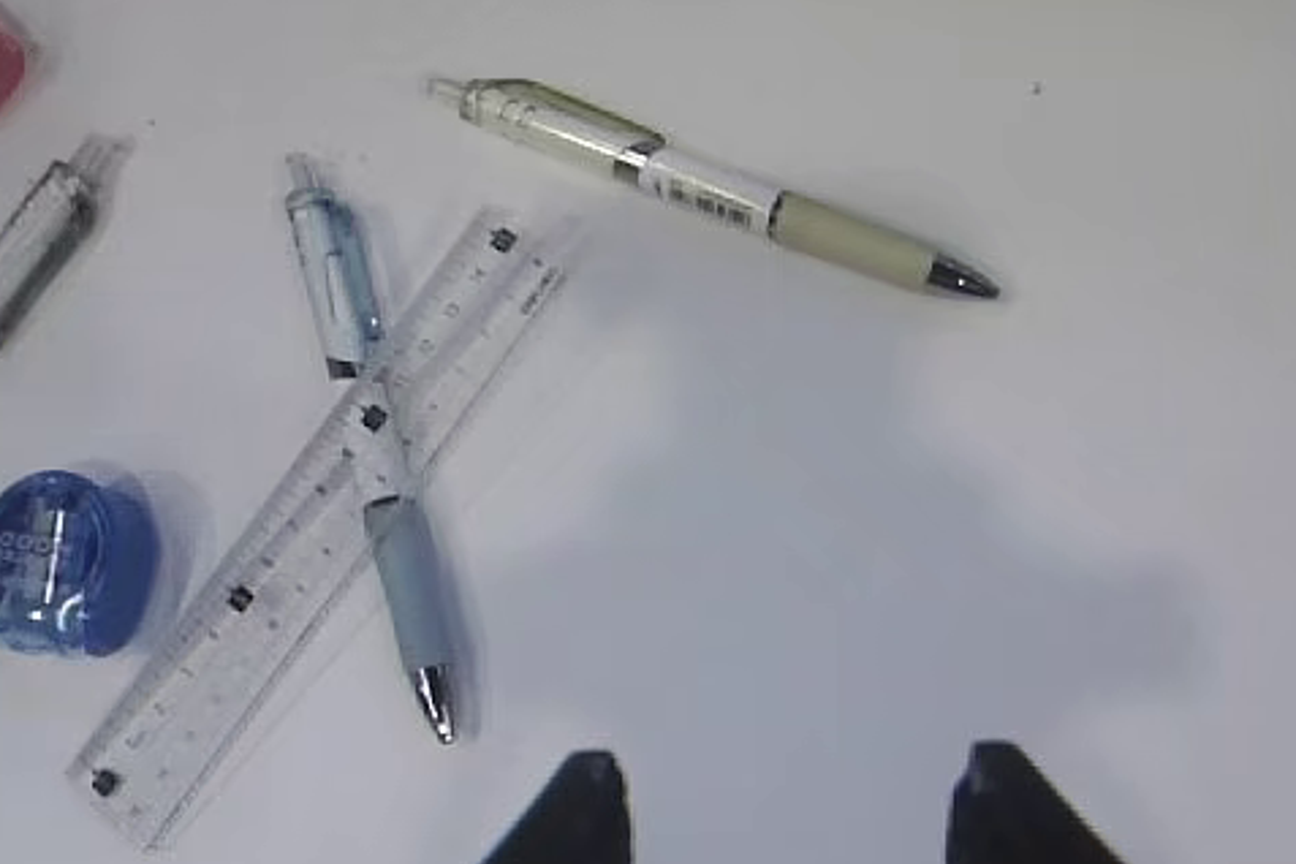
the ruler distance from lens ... 12 inches
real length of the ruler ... 6 inches
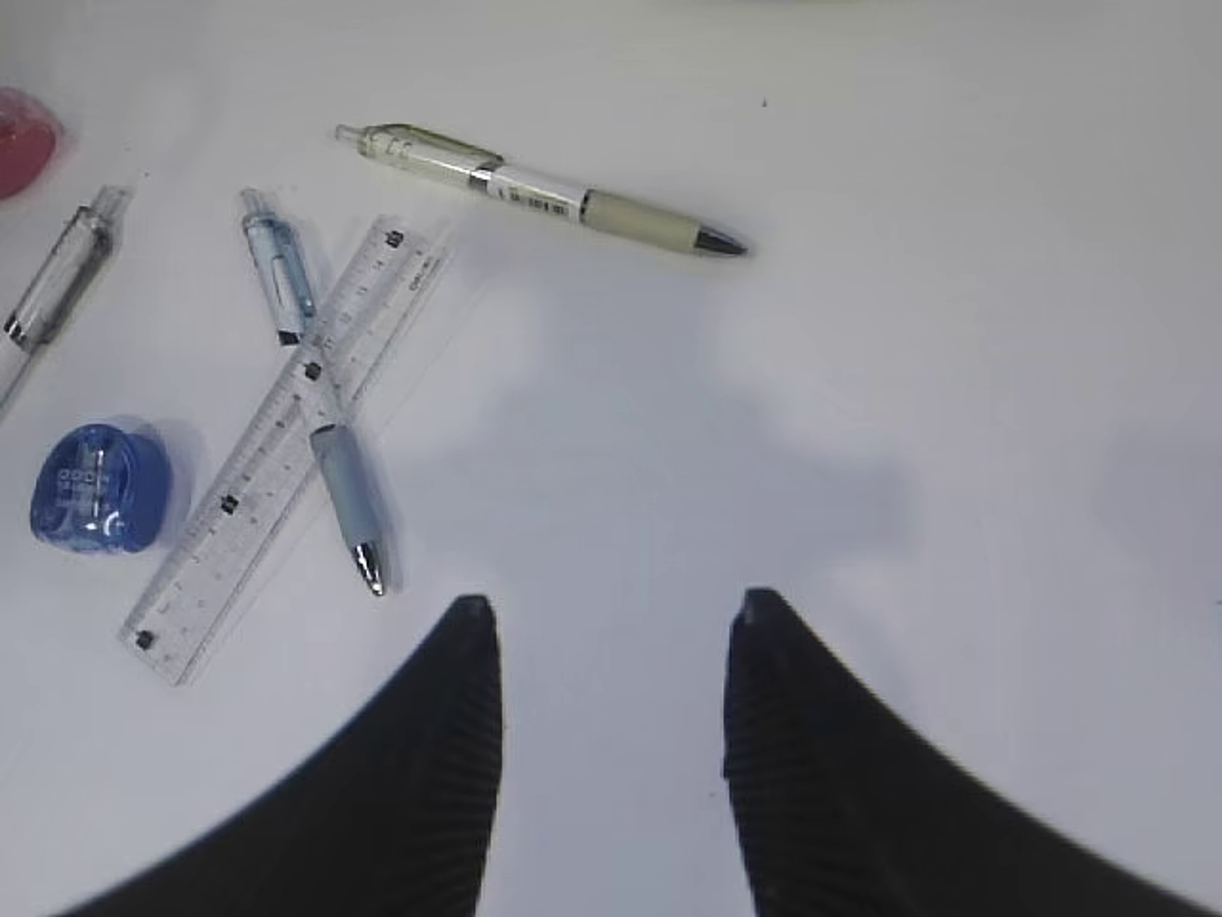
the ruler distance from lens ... 12 inches
